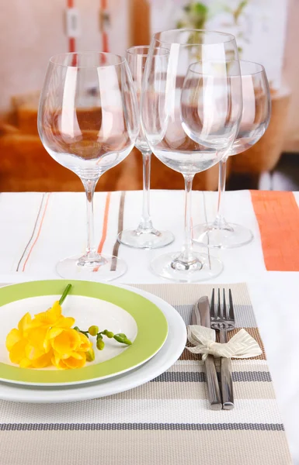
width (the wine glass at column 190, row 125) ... 90 mm
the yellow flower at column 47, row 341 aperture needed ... 67 mm
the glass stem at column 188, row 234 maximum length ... 96 mm
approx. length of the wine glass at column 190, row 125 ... 238 mm
